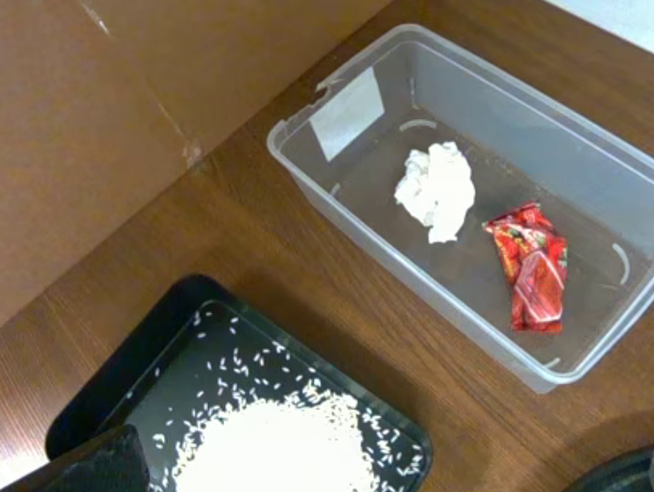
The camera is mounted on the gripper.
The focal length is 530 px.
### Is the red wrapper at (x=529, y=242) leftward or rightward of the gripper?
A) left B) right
B) right

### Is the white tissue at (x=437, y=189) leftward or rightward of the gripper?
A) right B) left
A) right

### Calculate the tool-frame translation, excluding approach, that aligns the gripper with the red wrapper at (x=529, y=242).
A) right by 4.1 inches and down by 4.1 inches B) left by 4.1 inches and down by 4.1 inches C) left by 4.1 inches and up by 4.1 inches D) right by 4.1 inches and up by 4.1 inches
A) right by 4.1 inches and down by 4.1 inches

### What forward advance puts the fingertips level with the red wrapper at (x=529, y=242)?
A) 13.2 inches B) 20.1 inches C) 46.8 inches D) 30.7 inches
A) 13.2 inches

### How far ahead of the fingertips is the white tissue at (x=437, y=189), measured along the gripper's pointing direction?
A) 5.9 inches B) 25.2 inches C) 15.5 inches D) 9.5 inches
C) 15.5 inches

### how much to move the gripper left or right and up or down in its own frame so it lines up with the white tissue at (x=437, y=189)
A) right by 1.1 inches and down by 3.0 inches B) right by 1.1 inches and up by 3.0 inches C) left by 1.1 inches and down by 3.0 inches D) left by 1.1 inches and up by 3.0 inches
A) right by 1.1 inches and down by 3.0 inches

